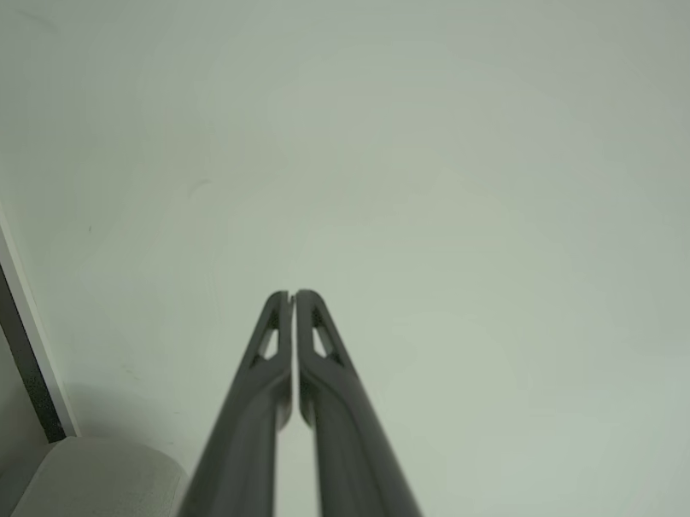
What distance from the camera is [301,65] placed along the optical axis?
52.3 centimetres

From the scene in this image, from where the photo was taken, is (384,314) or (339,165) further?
(384,314)

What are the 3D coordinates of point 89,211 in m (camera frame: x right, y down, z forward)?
(-0.375, -0.071, 0.568)

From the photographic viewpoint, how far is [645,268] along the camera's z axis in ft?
2.368

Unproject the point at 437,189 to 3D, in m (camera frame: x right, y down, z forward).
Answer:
(0.130, -0.098, 0.623)

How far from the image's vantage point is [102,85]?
1.636 feet

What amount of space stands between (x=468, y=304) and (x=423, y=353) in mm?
118

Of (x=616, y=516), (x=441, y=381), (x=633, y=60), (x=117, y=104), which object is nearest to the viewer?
(x=117, y=104)

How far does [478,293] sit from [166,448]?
0.674 metres

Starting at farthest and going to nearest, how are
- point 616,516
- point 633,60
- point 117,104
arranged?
point 616,516 → point 633,60 → point 117,104

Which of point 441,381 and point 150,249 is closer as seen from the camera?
point 150,249

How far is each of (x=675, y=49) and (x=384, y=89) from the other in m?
0.370

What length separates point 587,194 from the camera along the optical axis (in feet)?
2.146

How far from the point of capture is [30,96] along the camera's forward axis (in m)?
0.491

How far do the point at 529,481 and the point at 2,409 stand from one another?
41.83 inches

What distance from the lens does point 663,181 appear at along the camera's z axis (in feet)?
2.159

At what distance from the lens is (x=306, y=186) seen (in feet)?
1.948

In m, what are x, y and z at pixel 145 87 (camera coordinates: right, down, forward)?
(-0.254, -0.221, 0.507)

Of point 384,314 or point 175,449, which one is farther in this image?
point 175,449

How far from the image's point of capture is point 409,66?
1.779 ft

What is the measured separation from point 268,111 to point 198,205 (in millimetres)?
167

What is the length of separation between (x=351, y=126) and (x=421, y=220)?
17.5 centimetres

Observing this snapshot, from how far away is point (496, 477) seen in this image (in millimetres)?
928
